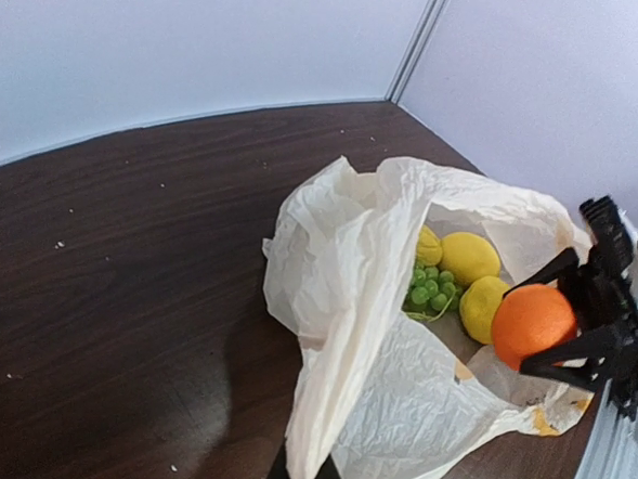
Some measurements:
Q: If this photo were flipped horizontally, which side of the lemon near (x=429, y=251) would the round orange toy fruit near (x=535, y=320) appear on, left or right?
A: left
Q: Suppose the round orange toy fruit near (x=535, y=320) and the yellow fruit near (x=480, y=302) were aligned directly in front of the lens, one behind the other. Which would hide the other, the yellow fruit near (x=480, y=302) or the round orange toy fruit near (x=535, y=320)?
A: the round orange toy fruit
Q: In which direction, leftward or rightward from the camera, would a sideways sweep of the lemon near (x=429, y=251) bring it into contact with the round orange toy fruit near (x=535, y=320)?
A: rightward
